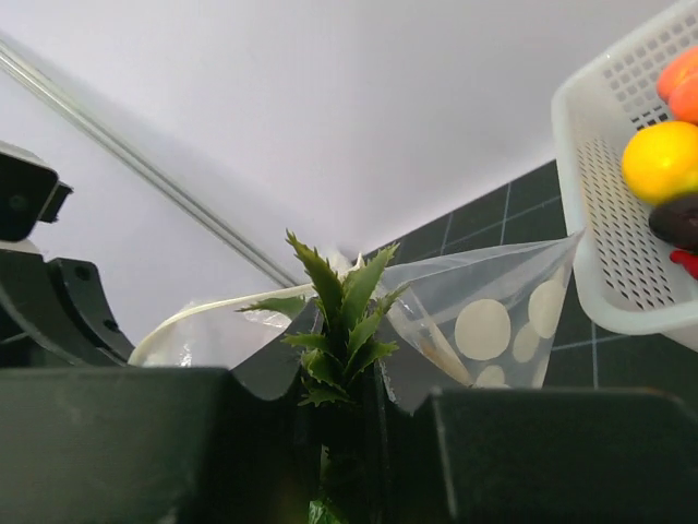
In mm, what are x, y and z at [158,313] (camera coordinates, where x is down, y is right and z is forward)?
(100, -367, 812)

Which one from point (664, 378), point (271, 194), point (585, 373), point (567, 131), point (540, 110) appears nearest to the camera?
point (664, 378)

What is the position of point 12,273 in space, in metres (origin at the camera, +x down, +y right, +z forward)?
(0.005, -0.135, 0.169)

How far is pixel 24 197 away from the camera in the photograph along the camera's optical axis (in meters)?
0.203

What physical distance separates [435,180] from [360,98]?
0.174 metres

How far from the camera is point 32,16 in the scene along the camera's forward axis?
2.285 ft

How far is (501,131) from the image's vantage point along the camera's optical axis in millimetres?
583

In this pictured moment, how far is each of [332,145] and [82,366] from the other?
0.587m

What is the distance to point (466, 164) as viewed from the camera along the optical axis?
2.101 feet

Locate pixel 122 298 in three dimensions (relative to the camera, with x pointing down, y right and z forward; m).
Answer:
(0.068, -0.419, 0.779)

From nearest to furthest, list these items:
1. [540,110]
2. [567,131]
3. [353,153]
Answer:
[567,131], [540,110], [353,153]

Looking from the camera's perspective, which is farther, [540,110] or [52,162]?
[52,162]

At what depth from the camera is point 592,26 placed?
461 millimetres

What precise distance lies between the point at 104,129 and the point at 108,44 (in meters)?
0.194

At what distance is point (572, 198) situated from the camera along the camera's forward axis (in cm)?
32.8

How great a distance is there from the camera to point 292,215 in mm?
854

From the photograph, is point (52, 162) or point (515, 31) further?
point (52, 162)

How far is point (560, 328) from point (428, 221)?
14.29 inches

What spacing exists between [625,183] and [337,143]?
42.2cm

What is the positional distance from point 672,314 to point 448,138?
452 mm

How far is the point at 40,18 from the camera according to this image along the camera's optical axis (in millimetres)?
691

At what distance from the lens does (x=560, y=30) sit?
1.552 ft
